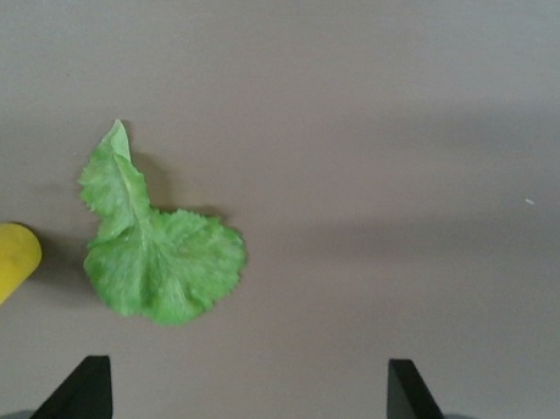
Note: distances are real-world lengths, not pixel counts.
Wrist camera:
I'd like to know the distance between the spot at <500, 104> and the spot at <110, 289>. Round it. Reply in plain English.
=> It's about 34cm.
I'd like to know the distance between the spot at <432, 199> and the spot at <178, 358>. Round it. Reply in plain English.
=> It's about 26cm.
I'd like to know the distance between the spot at <11, 94> and the spot at <515, 117>. Round it. Reply in plain English.
=> It's about 38cm.
